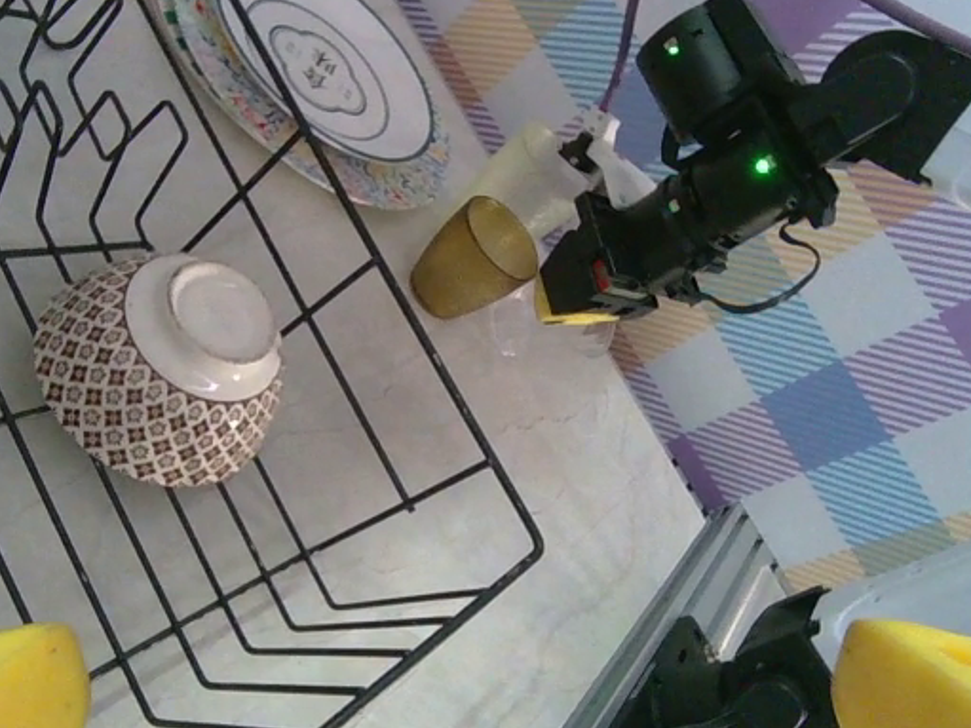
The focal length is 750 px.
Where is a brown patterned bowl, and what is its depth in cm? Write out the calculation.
Position in the image: (156, 364)
Edge pixels: (37, 370), (280, 370)
Apparent span = 280 - 37 = 243 px
Real span ≈ 10.2 cm
Distance from the camera = focal length × real span / apparent span = 750 × 10.2 / 243 = 31.5 cm
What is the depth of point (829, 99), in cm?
37.1
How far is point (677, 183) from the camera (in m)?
0.440
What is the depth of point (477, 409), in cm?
56.3
